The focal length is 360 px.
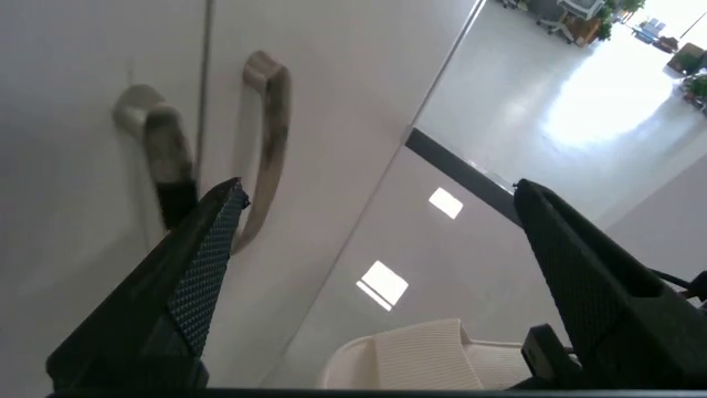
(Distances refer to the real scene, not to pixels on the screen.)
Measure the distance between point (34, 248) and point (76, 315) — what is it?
5.5 centimetres

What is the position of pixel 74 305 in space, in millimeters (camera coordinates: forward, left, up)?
(168, 131, -48)

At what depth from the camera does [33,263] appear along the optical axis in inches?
5.44

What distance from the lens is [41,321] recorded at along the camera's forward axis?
0.16 meters

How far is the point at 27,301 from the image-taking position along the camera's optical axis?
14.5cm

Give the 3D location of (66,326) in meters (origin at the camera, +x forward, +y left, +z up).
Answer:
(0.171, 0.137, -0.059)

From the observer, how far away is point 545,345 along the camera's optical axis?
0.26 m

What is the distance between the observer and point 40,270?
0.466ft

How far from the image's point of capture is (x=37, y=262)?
0.14 meters

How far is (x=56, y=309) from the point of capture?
0.16 metres

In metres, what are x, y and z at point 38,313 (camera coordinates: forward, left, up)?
(0.153, 0.135, -0.047)

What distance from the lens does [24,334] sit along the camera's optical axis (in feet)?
0.50

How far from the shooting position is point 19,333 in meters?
0.15
